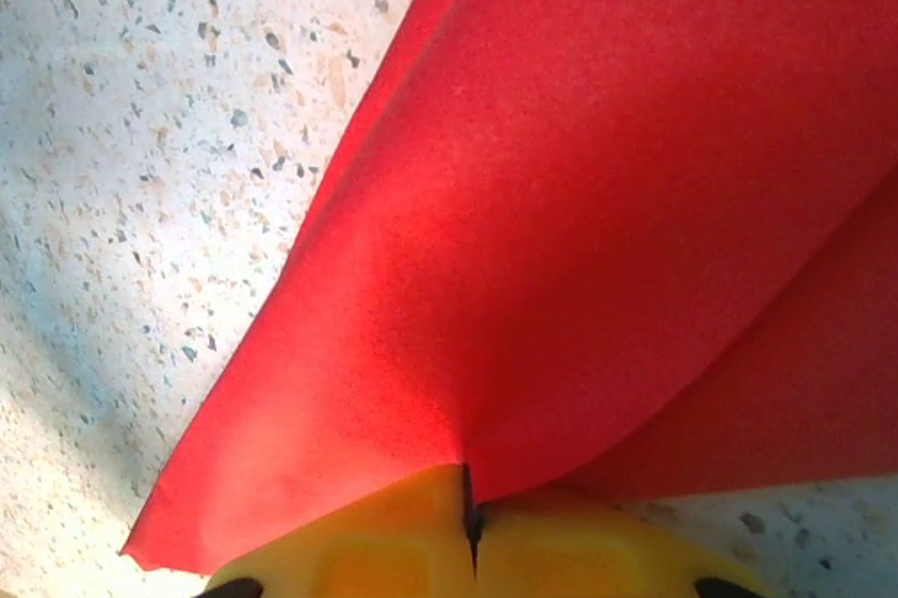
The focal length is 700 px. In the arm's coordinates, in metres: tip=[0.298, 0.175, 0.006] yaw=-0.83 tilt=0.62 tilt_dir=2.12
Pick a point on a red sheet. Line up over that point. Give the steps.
Red sheet: pixel (684, 34)
Spot straight below the gripper: (481, 499)
Gap right in the picture: about 0.023 m
Gap up in the picture: about 0.060 m
Picture right, in the arm's axes = (cos(yaw), sin(yaw)) = (cos(-0.83), sin(-0.83)) = (0.675, -0.738)
Picture up, in the arm's axes = (-sin(yaw), cos(yaw)) = (0.738, 0.675)
Move = gap right * picture right + gap up * picture up = 0.023 * (0.675, -0.738) + 0.060 * (0.738, 0.675) = (0.060, 0.024) m
New position = tip + move = (0.298, 0.175) + (0.060, 0.024) = (0.358, 0.199) m
Distance to move = sqrt(0.060^2 + 0.024^2) = 0.065 m
Lined up already (within 0.02 m)? 0.065 >= 0.02, so no
